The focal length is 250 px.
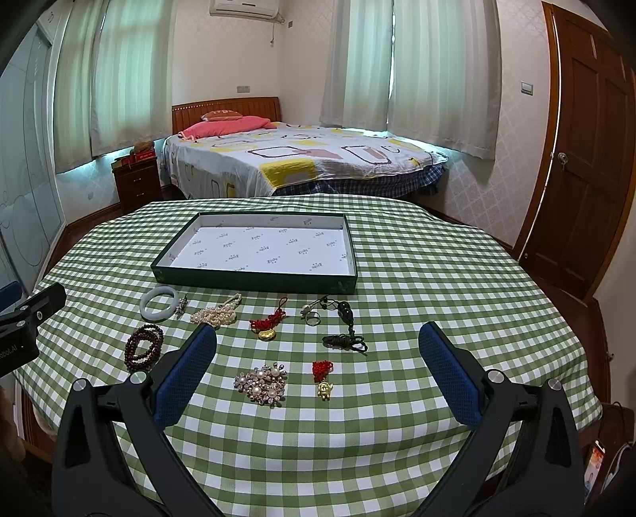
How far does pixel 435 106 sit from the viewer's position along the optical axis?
1.333 m

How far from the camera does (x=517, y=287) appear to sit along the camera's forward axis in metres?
0.372

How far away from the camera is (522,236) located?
1.270 metres

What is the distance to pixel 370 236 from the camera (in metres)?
0.504

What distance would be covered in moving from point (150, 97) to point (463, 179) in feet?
9.529

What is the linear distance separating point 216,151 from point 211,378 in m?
1.076

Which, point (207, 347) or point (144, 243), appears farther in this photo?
point (144, 243)

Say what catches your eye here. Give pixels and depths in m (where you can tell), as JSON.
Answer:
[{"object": "dark green shallow tray", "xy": [254, 280], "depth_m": 0.338}, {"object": "black-corded pendant", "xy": [344, 310], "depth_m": 0.311}, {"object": "pearl strand", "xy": [215, 316]}, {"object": "pale jade bangle", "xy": [159, 303]}, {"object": "sparkly brooch", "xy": [262, 383], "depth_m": 0.225}, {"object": "dark wooden bead bracelet", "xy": [143, 347]}]

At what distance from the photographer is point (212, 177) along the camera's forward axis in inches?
40.61

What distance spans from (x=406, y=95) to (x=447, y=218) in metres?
1.005

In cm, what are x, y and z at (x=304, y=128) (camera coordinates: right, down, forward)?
(-13.4, -123.0, 212.6)

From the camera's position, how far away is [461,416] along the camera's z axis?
0.205 feet

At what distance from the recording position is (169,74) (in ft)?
5.152

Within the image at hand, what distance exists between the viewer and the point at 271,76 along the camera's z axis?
2.441 m

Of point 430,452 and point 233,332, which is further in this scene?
point 233,332

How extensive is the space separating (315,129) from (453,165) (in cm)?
127.0

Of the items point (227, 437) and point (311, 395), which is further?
point (311, 395)

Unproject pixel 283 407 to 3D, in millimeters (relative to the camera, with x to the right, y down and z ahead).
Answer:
(-34, 150, 209)
